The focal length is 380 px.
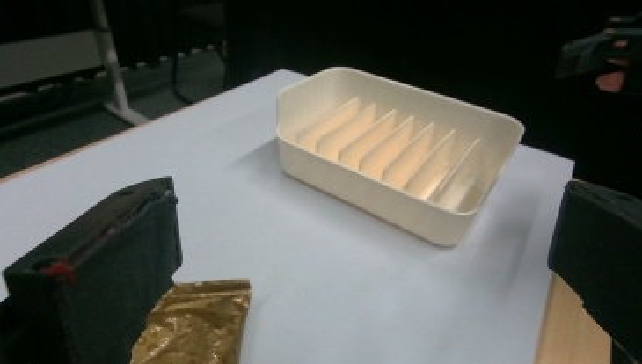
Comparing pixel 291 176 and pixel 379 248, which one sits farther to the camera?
pixel 291 176

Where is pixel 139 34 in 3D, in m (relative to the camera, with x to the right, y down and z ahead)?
(-1.021, -0.834, 2.157)

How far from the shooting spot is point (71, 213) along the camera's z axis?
365mm

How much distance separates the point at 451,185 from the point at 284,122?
193mm

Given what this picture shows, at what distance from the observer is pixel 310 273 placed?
1.075 ft

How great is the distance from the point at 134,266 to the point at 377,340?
245 millimetres

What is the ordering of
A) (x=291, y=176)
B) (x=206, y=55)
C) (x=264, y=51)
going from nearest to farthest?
(x=291, y=176), (x=264, y=51), (x=206, y=55)

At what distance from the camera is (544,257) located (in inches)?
14.18

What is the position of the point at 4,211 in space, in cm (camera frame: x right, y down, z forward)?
(-29.6, 2.8, 36.0)

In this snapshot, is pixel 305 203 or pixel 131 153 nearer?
pixel 305 203

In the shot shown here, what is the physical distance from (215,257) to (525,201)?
1.121 feet

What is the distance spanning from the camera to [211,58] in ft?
8.025

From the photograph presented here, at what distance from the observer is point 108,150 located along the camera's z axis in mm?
457

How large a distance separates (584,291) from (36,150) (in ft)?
6.205

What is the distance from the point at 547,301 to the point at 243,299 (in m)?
0.256

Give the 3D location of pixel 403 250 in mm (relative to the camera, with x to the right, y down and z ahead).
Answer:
(77, 64, 357)

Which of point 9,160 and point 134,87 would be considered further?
point 134,87

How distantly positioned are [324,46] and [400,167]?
0.885m

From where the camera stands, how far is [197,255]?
0.333 meters

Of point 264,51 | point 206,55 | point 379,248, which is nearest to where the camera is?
point 379,248

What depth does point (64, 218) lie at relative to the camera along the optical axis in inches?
14.12

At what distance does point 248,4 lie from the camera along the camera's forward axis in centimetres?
136.1

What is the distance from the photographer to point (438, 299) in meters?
0.314
